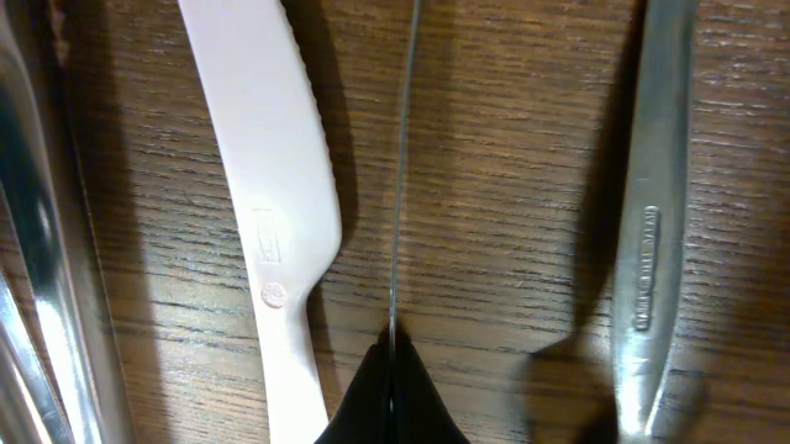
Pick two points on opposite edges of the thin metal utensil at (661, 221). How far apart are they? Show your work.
True span ≈ 1.2 cm
Endpoints: (623, 219), (684, 223)
Apparent span = √((684 - 623)² + (223 - 219)²) = 61 px
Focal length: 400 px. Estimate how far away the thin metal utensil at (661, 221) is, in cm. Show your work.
Depth = focal length · true span / apparent span = 400 · 1.2 / 61 = 7.9 cm
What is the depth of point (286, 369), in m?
0.101
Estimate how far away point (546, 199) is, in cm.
7.9
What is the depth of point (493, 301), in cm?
8.9
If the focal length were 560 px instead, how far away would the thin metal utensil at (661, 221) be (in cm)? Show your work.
Depth = focal length · true span / apparent span = 560 · 1.2 / 61 = 11.0 cm
